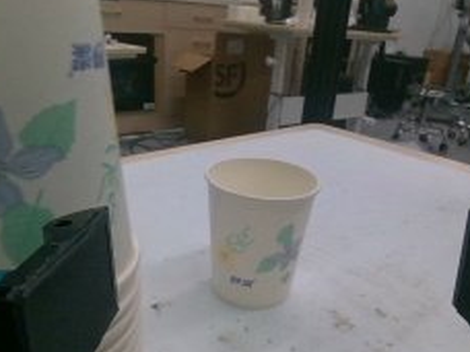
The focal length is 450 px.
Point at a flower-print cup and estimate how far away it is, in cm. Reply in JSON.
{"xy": [240, 229], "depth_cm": 25.5}
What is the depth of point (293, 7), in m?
2.84
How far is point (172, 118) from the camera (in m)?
3.07
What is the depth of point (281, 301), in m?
0.29
